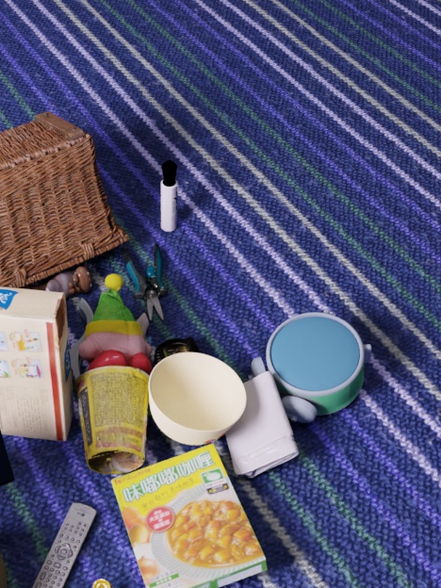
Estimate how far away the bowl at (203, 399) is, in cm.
104.9
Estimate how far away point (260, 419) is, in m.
1.04
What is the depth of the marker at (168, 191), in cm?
128.5
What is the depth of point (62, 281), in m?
1.21
